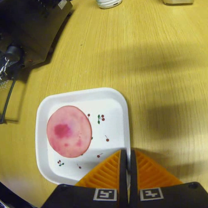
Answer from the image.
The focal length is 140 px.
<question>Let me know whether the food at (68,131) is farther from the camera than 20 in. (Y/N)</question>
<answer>N</answer>
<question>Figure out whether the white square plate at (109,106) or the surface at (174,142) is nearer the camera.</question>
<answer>I'd say the surface at (174,142).</answer>
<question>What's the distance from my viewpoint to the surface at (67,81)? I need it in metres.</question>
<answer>The camera is 0.230 m from the surface at (67,81).</answer>
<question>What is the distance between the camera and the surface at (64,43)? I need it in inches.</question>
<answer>10.8 in, roughly.</answer>
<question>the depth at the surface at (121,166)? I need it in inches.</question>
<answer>The surface at (121,166) sits about 4.4 in away.</answer>
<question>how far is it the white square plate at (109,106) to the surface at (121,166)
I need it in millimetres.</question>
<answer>About 95 mm, straight-line.</answer>
